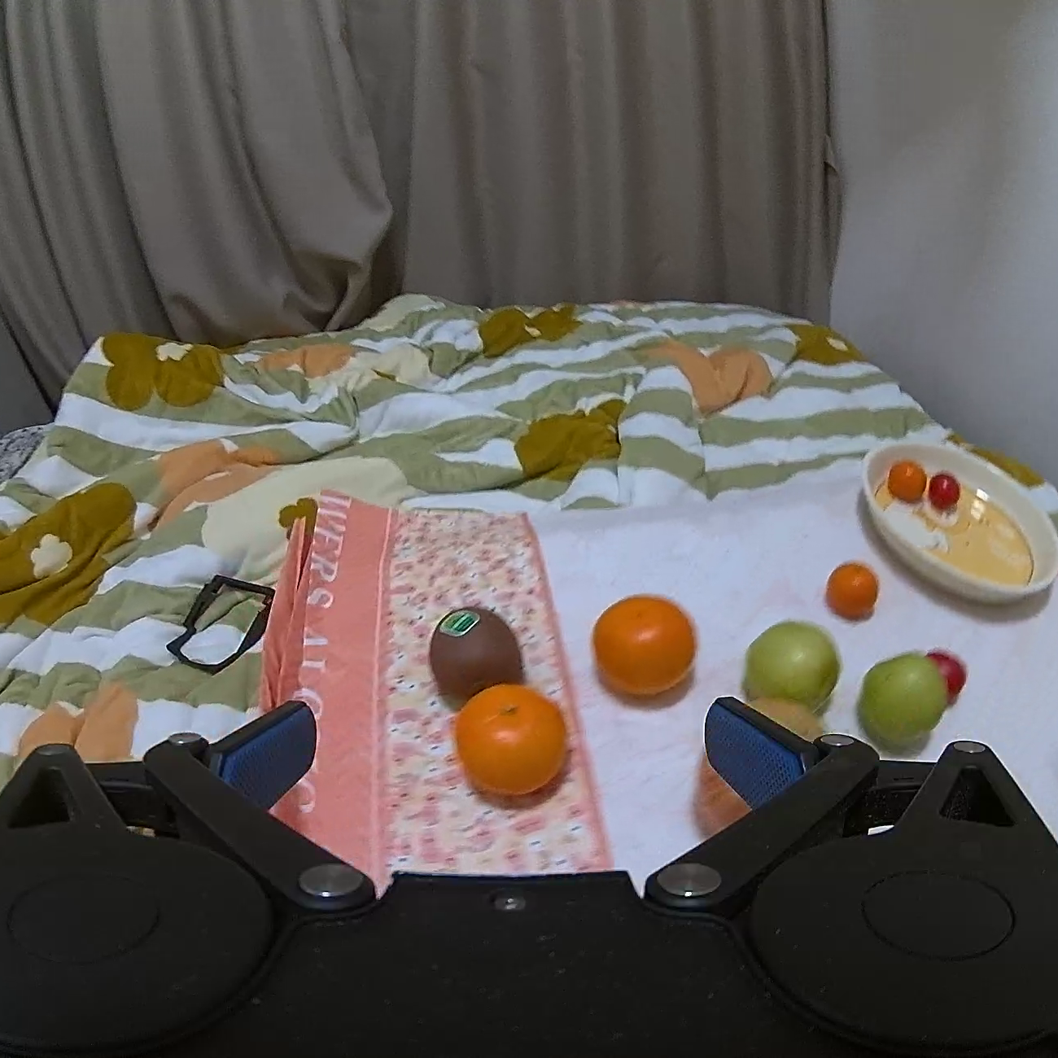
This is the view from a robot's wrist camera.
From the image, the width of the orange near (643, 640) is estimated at 57mm.
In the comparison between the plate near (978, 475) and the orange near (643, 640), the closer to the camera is the orange.
